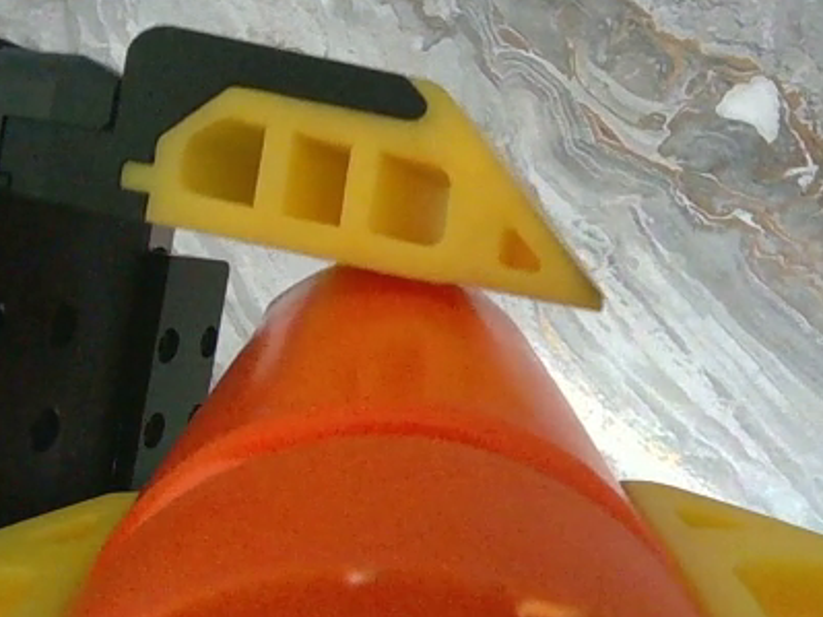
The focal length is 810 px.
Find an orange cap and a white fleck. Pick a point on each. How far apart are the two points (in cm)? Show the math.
Orange cap: pixel (384, 525), depth ≈ 5.6 cm
White fleck: pixel (751, 102), depth ≈ 26.7 cm
Difference in the image plane ≈ 14.0 cm
Depth difference = 26.7 − 5.6 = 21.1 cm
Distance = √(difference in the image plane² + depth difference²) = √(14.0² + 21.1²) = 25.3 cm
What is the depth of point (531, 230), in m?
0.106
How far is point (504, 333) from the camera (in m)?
0.102
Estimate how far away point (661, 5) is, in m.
0.283
